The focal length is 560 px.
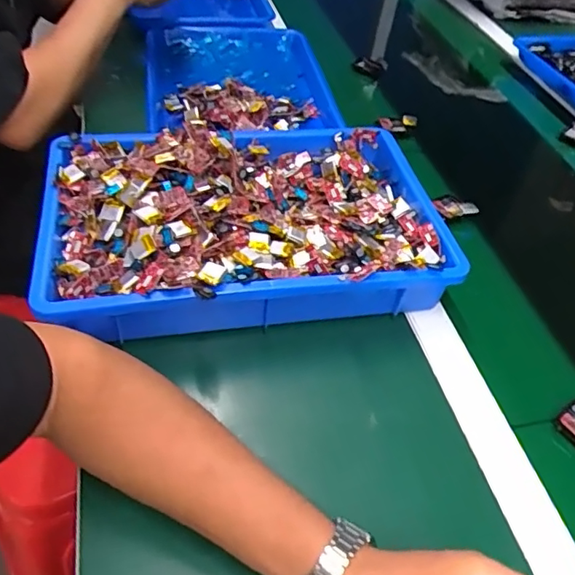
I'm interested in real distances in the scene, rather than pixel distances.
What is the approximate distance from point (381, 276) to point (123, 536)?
0.906 ft

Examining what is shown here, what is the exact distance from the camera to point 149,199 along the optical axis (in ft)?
1.625

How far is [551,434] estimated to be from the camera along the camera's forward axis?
1.523ft

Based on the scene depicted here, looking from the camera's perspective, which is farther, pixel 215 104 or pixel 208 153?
pixel 215 104

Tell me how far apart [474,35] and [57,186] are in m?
0.908

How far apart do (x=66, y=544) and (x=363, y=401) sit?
507 mm

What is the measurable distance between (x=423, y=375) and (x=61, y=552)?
55.9cm

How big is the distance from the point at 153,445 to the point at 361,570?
14.2 centimetres

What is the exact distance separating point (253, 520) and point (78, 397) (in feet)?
0.438

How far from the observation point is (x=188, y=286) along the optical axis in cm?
44.4

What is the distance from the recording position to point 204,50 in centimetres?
87.4

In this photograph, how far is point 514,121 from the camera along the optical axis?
68.70 inches

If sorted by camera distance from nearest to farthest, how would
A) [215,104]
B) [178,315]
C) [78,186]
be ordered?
[178,315]
[78,186]
[215,104]

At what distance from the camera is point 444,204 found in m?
0.652

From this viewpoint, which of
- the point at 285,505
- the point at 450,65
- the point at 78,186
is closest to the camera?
the point at 285,505

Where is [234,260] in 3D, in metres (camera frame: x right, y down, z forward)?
(-0.045, -0.022, 0.468)

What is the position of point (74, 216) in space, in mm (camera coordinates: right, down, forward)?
(-192, -64, 506)

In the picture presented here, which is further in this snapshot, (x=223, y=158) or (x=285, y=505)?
(x=223, y=158)

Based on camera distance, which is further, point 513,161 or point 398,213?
point 513,161

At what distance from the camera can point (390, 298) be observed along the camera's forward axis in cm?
50.3

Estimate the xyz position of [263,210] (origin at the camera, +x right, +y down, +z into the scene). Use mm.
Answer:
(-23, -72, 528)

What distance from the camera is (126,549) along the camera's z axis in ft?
1.210

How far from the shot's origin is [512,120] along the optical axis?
5.710 ft
